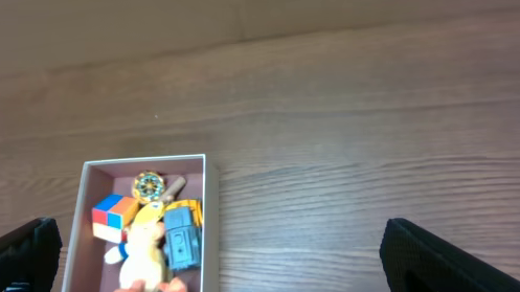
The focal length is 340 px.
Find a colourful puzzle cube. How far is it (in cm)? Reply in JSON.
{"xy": [115, 210], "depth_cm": 50.1}
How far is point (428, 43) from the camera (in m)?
0.57
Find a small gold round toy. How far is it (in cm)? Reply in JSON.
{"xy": [148, 183], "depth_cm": 54.3}
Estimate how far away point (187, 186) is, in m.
0.56
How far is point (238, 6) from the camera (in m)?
0.57
